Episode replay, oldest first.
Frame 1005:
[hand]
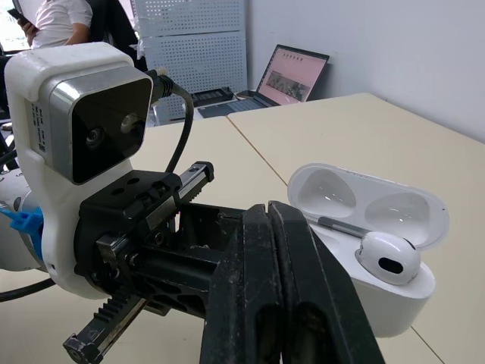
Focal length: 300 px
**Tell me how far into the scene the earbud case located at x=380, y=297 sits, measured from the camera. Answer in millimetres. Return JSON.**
{"estimate_mm": 89}

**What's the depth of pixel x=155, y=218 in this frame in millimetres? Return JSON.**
{"estimate_mm": 131}

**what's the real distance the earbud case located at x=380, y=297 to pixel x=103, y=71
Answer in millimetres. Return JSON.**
{"estimate_mm": 124}

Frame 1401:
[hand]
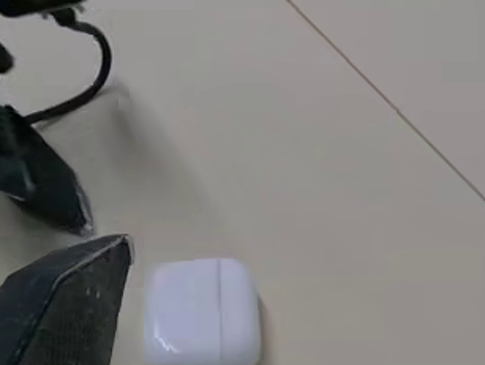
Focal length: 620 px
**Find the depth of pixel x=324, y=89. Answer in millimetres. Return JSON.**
{"estimate_mm": 368}

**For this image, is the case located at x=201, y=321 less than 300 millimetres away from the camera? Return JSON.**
{"estimate": true}

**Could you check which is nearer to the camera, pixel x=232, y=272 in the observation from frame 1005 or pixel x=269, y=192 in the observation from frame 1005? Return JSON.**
{"estimate": "pixel x=232, y=272 in the observation from frame 1005"}

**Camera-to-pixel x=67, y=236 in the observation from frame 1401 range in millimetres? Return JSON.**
{"estimate_mm": 270}

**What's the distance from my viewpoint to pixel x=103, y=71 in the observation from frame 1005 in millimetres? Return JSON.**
{"estimate_mm": 111}

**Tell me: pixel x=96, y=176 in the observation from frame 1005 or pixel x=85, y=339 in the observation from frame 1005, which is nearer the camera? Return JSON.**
{"estimate": "pixel x=85, y=339 in the observation from frame 1005"}

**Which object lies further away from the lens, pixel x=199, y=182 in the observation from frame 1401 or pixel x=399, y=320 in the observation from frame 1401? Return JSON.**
{"estimate": "pixel x=199, y=182 in the observation from frame 1401"}

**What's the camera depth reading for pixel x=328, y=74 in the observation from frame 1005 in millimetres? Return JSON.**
{"estimate_mm": 904}

